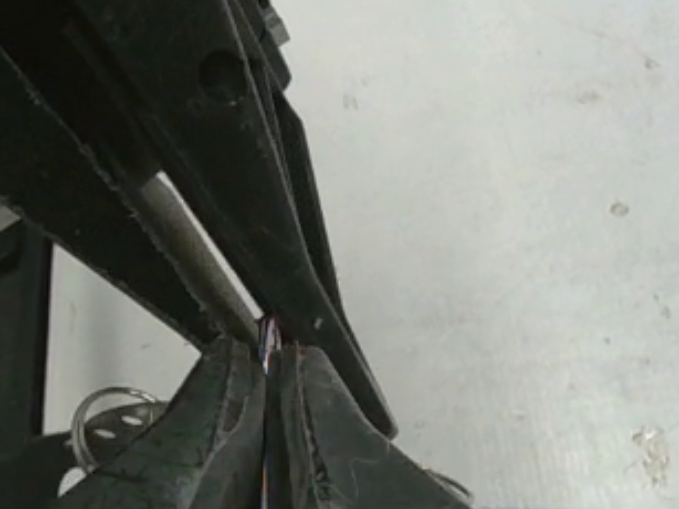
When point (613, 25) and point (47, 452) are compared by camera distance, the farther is point (613, 25).
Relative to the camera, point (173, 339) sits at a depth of 15.4 inches.
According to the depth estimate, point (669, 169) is 15.8 inches from the camera.
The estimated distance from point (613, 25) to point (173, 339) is 9.5 inches.
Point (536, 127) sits 16.5 inches from the camera.
